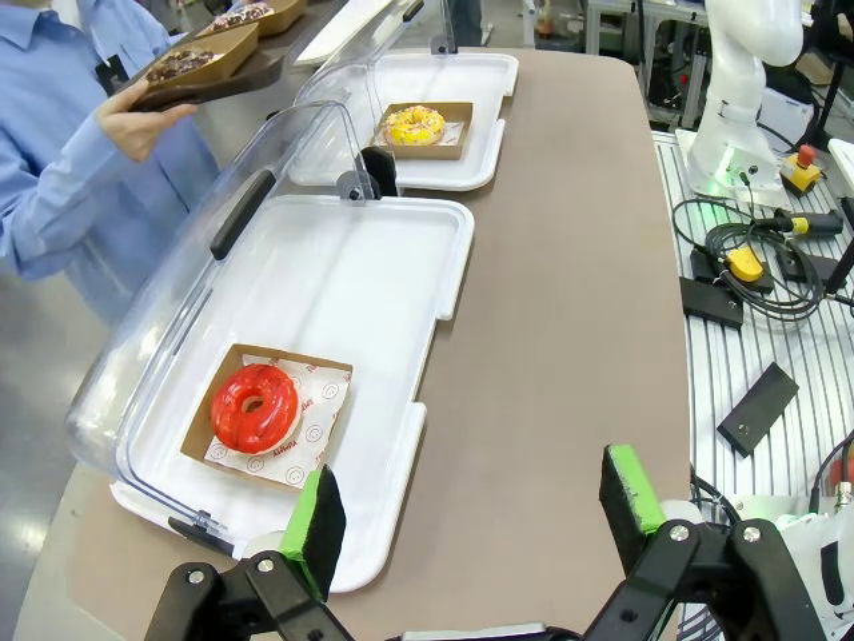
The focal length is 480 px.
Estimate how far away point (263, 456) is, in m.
0.433
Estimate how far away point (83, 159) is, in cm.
37.8
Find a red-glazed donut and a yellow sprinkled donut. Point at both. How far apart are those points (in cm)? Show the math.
Red-glazed donut: at (250, 428), depth ≈ 41.7 cm
Yellow sprinkled donut: at (416, 126), depth ≈ 69.6 cm
Gap in the image plane ≈ 42.4 cm
Depth gap = 69.6 − 41.7 = 27.9 cm
Total distance = √(gap in the image plane² + depth gap²) = √(42.4² + 27.9²) = 50.8 cm
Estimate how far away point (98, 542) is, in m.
0.393
